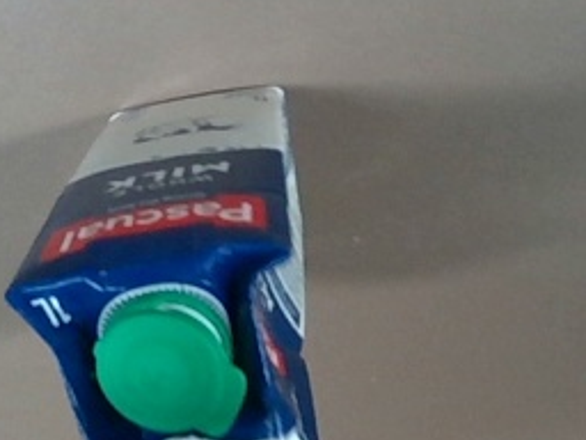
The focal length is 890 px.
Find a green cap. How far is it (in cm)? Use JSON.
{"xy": [172, 379], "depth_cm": 20.0}
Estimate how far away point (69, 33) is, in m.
0.362
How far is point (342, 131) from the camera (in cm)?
38.1
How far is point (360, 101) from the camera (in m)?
0.376
